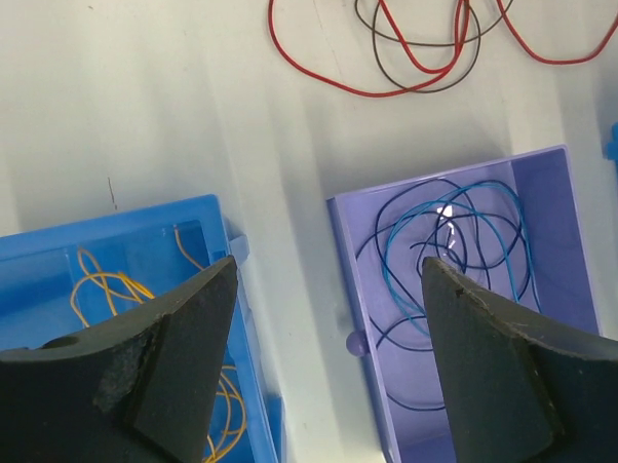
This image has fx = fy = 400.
### Where does the purple plastic bin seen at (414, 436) sit, left or right, with respect to the gripper?
right

